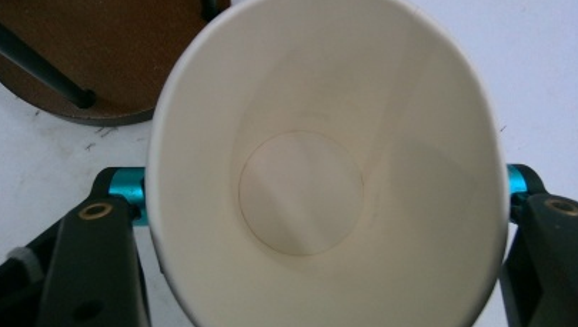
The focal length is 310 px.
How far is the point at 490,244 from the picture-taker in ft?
0.21

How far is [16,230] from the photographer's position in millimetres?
122

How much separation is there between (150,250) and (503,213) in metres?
0.12

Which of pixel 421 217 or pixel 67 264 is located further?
pixel 421 217

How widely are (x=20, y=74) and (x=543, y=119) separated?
23.7cm

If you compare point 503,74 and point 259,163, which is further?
point 503,74

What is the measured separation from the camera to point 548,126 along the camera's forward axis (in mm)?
155

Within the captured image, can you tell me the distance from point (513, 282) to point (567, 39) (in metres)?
0.17

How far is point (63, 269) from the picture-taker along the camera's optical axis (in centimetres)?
4.8

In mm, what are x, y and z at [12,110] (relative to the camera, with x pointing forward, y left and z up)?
(130, 119, 23)

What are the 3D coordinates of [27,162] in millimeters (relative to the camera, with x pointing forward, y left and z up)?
(127, 109, 1)

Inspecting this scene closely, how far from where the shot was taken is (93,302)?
43 millimetres

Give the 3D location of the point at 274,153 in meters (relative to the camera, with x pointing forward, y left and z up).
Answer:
(0.113, 0.005, 0.004)

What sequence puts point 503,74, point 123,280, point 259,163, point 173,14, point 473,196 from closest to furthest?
point 123,280, point 473,196, point 259,163, point 173,14, point 503,74

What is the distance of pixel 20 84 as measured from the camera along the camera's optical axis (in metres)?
0.12

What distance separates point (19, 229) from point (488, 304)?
0.655ft

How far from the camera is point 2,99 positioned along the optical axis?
0.427 ft

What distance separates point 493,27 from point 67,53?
0.20m

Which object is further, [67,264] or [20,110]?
[20,110]

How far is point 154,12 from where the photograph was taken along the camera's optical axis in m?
0.13

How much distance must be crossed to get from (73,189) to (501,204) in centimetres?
14.8

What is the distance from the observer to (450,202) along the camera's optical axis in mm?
75

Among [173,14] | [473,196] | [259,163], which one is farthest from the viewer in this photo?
[173,14]
